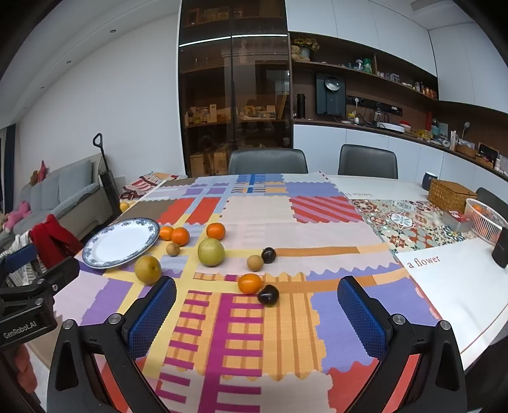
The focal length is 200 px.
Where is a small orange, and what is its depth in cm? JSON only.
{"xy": [216, 230], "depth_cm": 38.7}
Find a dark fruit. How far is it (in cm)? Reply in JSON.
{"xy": [269, 296], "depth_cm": 24.7}
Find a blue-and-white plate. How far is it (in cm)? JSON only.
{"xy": [124, 240], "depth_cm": 39.6}
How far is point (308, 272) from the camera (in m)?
0.311
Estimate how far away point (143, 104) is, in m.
1.431
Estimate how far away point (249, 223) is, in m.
0.465
